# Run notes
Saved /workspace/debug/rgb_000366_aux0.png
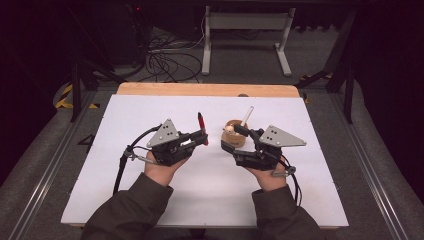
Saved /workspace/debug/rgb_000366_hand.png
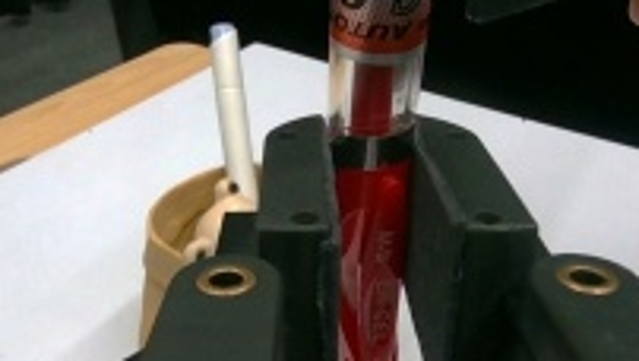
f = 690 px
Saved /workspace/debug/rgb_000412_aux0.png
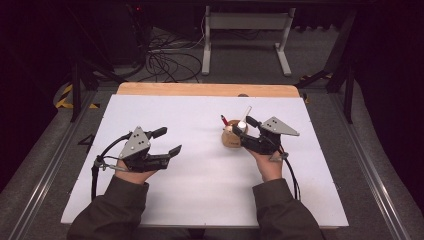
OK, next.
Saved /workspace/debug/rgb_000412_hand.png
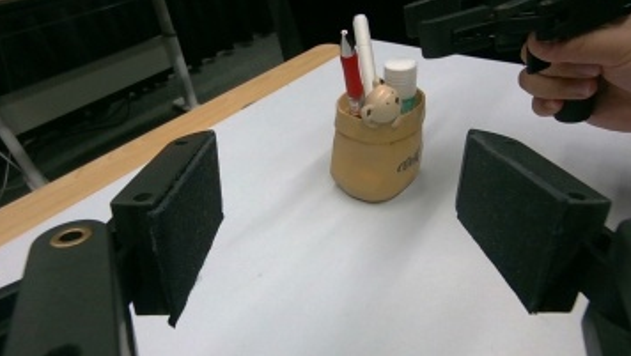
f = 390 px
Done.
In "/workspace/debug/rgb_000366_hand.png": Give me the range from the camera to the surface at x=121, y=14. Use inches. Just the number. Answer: 61.2
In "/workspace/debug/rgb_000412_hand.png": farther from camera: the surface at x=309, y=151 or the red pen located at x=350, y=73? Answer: surface at x=309, y=151
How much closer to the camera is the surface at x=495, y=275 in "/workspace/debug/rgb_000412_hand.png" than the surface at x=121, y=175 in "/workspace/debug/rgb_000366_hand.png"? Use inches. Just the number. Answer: 7.2
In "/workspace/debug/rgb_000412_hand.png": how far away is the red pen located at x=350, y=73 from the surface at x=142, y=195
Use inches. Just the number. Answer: 8.2
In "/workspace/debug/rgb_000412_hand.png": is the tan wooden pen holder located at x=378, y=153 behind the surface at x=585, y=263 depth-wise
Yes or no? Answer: Yes.
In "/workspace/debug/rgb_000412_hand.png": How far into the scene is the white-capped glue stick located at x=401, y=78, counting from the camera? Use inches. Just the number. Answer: 11.6
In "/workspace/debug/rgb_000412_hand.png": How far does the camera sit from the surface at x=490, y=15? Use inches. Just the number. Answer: 8.8
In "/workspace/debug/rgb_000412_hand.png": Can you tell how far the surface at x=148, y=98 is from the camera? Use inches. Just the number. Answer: 86.0
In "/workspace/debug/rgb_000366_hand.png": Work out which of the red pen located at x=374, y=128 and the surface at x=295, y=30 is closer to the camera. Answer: red pen located at x=374, y=128
